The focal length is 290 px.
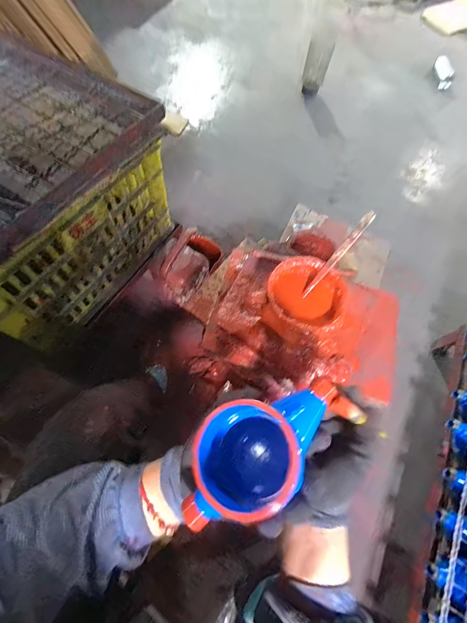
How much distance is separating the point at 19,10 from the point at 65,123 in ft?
6.674

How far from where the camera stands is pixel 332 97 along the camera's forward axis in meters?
1.692

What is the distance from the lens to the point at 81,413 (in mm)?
715

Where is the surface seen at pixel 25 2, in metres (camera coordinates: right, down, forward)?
(-1.215, -1.801, 1.670)

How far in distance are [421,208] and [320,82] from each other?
969 mm

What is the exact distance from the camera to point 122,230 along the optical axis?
75.7 cm

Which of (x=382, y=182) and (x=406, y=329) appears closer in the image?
(x=406, y=329)

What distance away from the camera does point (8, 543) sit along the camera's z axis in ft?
0.865

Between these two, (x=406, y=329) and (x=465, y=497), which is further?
(x=406, y=329)

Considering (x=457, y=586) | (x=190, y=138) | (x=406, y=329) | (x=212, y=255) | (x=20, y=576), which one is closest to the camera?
(x=20, y=576)

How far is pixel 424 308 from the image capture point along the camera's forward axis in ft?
3.210

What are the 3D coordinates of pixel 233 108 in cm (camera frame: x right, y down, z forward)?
(0.1, -117.6, 165.8)

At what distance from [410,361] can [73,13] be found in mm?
2846

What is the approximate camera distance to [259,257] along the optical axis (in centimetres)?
63.9

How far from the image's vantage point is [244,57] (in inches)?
75.58

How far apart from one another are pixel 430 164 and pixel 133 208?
4.760 feet

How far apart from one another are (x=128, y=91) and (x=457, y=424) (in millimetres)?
1031

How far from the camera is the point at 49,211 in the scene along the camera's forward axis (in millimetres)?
501

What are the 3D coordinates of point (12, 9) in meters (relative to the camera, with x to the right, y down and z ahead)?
(-1.321, -1.801, 1.708)

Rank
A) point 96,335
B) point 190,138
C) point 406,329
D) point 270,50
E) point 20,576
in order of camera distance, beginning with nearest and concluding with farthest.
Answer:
point 20,576, point 96,335, point 406,329, point 190,138, point 270,50

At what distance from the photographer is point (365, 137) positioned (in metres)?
1.455

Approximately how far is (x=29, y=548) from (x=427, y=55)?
2901 mm

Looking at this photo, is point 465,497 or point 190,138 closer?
point 465,497
